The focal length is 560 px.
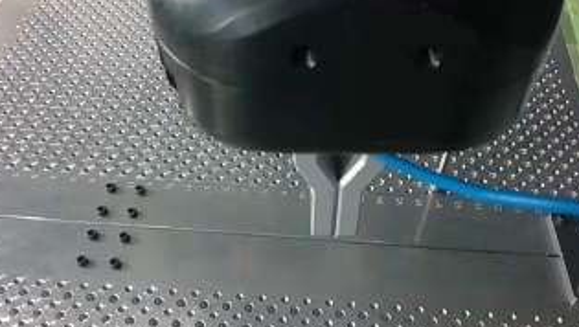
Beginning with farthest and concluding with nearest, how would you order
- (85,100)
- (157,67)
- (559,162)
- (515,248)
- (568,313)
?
(157,67)
(85,100)
(559,162)
(515,248)
(568,313)

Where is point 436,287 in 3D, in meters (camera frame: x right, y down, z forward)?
(0.134, 0.113, 0.502)

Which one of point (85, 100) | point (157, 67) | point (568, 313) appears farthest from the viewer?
point (157, 67)

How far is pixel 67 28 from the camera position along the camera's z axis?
772 mm

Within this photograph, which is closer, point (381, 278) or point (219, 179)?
point (381, 278)

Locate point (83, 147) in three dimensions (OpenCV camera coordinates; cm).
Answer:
(-22.6, -1.7, 61.8)

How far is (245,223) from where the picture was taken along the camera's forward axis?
1.804 ft

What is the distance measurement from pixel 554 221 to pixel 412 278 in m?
0.162

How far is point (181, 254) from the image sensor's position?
0.522 m

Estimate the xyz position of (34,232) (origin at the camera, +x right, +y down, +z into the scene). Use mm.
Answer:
(-245, 66, 538)

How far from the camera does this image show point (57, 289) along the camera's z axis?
1.625 feet

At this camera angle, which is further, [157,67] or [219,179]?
[157,67]

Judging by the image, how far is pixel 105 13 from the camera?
2.624 feet

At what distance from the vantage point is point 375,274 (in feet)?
1.675

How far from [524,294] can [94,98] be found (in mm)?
517

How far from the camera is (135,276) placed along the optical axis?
0.506 m

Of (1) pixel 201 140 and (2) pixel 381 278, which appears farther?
(1) pixel 201 140

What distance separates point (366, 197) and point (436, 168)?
88mm

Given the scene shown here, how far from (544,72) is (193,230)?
49.2 centimetres

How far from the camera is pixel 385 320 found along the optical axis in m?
0.482

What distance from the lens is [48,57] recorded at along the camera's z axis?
2.391 ft

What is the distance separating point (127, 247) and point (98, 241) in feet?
0.097

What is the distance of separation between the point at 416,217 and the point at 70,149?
378 millimetres
